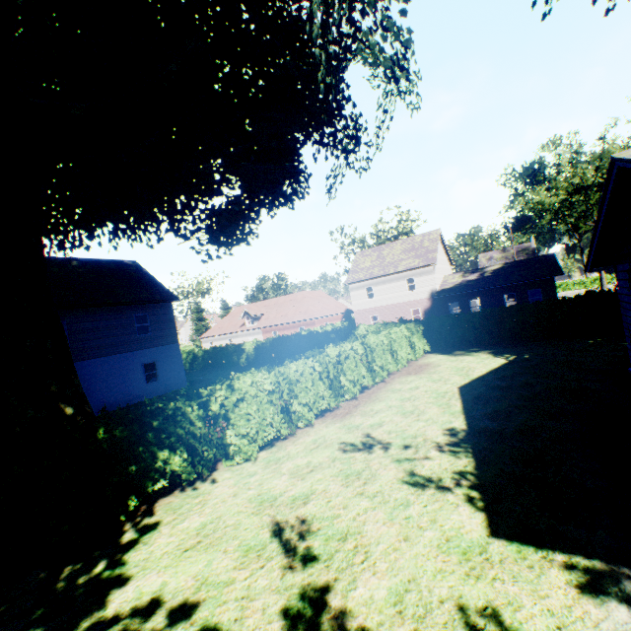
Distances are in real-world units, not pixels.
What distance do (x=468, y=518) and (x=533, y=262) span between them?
33.6 meters

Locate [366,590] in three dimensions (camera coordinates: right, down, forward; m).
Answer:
(0.67, 3.65, 4.19)

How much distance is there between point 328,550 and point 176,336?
895 inches

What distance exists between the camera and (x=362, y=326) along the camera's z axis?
24.7 metres

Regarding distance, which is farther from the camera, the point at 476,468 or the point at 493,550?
the point at 476,468

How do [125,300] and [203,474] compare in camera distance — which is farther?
[125,300]

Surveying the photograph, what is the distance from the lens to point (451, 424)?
8.93 m

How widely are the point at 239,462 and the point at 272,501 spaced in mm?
2563

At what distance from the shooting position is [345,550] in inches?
195

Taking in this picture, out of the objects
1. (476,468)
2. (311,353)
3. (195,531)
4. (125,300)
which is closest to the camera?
(195,531)

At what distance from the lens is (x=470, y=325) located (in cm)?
1945

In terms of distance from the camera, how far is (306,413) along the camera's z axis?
34.7 ft

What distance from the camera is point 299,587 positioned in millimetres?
4426

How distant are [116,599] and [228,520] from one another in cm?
199

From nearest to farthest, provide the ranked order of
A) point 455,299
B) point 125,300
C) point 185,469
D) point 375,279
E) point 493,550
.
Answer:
point 493,550, point 185,469, point 125,300, point 455,299, point 375,279

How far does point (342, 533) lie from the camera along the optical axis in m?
5.33

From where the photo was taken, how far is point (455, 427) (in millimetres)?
8680

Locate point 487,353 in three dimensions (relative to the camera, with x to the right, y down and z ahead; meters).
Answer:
(9.46, 2.09, 17.34)

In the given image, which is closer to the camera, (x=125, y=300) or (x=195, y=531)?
(x=195, y=531)

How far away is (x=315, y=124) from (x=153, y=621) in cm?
1549

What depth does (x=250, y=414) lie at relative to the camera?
9219 millimetres

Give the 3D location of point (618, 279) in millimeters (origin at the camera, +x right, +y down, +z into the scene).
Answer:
(9632, -1143, 10023)

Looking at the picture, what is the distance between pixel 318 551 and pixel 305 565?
315 mm
